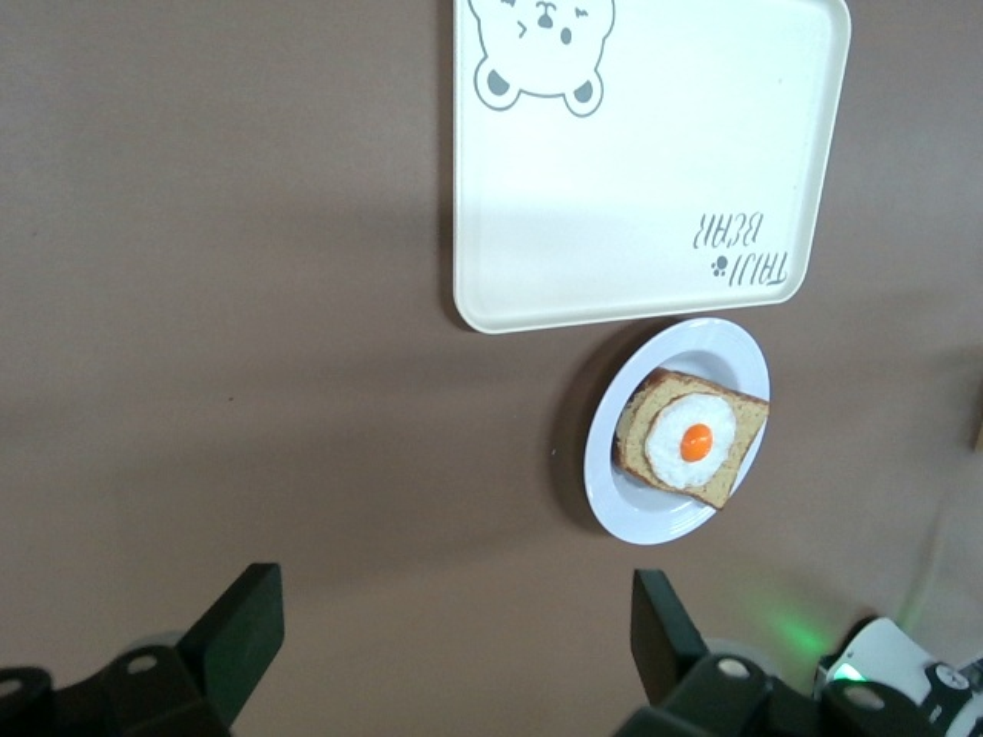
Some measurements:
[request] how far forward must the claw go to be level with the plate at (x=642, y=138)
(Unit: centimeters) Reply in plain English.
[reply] The fingertips would draw level with the plate at (x=642, y=138) after a forward move of 32.0 centimeters.
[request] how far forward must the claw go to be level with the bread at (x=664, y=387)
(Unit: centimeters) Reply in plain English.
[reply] The fingertips would draw level with the bread at (x=664, y=387) after a forward move of 36.0 centimeters.
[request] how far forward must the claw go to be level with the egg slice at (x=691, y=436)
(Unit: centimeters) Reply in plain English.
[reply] The fingertips would draw level with the egg slice at (x=691, y=436) after a forward move of 36.6 centimeters.
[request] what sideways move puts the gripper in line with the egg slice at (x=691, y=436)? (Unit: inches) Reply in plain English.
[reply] The side offset from the fingertips to the egg slice at (x=691, y=436) works out to 7.2 inches to the right.
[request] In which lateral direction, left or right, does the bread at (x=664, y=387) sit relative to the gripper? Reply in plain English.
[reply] To bring the tool in line with the bread at (x=664, y=387), nudge it right.
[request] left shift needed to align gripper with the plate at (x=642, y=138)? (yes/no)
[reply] no
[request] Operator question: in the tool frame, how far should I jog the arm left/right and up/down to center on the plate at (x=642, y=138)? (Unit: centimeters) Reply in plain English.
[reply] In the gripper's own frame, pointing the fingers straight at the plate at (x=642, y=138) calls for a shift of 12.4 centimeters to the right and 22.0 centimeters up.
